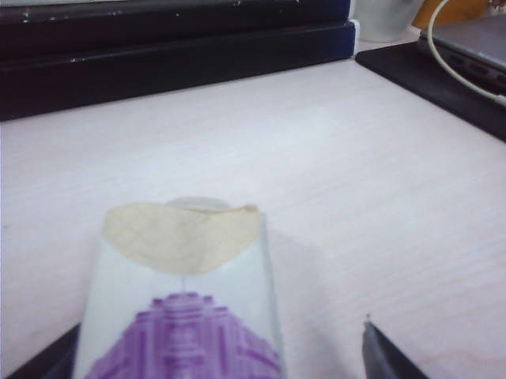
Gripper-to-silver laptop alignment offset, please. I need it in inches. right: 6.6 and up: 1.7
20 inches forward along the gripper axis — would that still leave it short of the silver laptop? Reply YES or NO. NO
